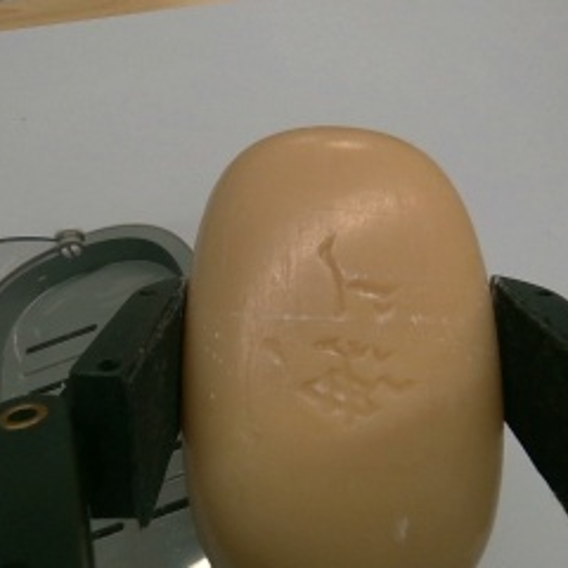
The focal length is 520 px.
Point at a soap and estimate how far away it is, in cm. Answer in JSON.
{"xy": [344, 415], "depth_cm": 7.5}
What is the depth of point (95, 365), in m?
0.067
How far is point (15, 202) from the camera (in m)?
0.245
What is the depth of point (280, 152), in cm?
9.3
